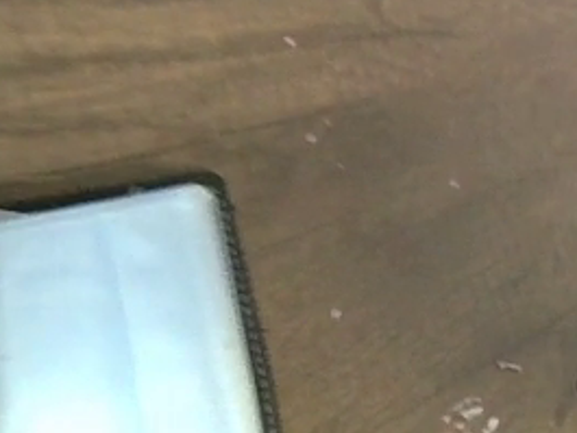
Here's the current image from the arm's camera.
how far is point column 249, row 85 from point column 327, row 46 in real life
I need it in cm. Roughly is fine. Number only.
4
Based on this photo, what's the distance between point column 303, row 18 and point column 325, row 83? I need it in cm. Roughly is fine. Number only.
2
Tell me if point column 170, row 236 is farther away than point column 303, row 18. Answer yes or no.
no
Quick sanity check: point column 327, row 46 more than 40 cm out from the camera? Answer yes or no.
no
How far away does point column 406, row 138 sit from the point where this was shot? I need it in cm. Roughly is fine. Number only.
27
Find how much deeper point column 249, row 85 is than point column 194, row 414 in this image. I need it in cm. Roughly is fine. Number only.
4
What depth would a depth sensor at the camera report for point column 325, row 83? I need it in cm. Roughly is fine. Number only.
25
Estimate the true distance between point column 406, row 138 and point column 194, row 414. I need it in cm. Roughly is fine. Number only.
13
